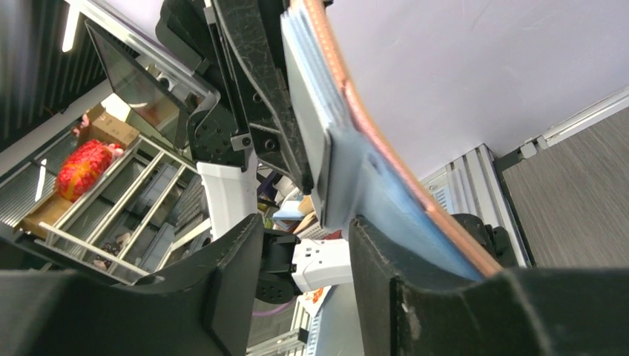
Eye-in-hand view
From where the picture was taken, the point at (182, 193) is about 4.08 meters away.
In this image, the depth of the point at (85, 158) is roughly 3.34 meters.
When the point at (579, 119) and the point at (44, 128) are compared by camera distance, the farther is the point at (44, 128).
